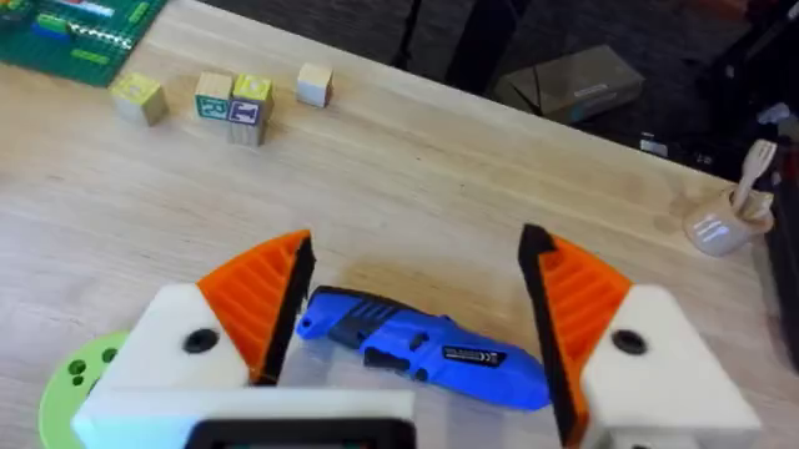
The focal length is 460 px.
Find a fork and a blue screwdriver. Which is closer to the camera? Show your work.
Fork: at (757, 162), depth ~ 45.0 cm
Blue screwdriver: at (425, 349), depth ~ 33.1 cm
Comparison: 33.1 < 45.0
Closer to the camera: blue screwdriver
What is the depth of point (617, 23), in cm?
221.0
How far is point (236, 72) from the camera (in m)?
0.469
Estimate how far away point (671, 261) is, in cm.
47.7
